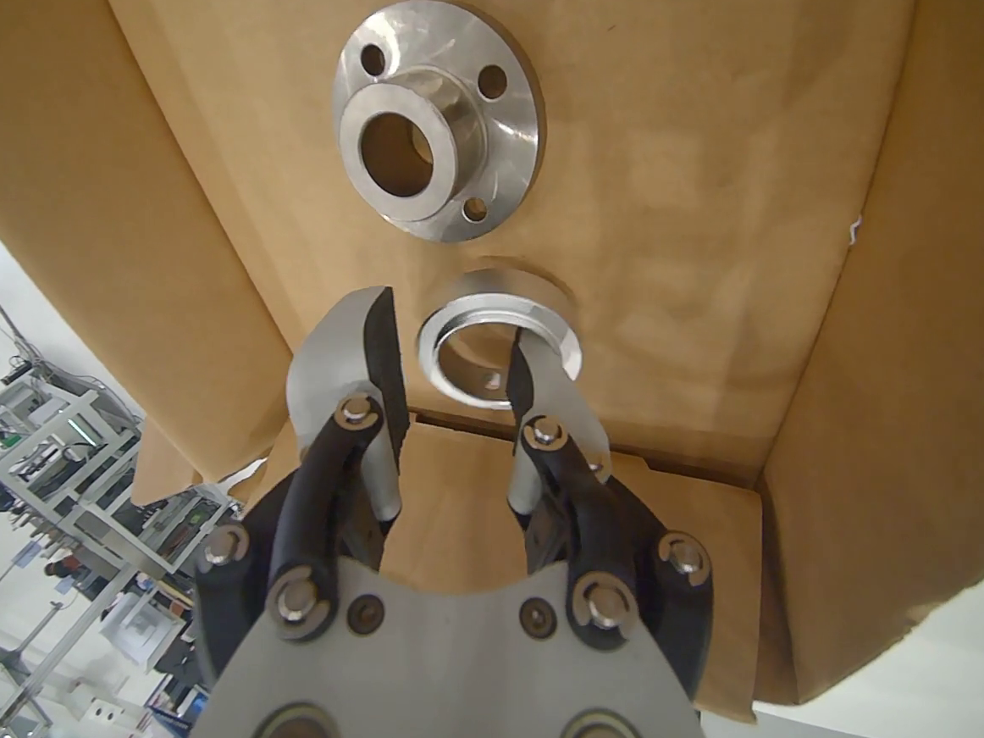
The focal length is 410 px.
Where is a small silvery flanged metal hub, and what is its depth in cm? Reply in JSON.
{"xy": [435, 113], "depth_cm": 8.0}
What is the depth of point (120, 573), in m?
3.148
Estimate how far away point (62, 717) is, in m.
3.564
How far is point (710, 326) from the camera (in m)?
0.104
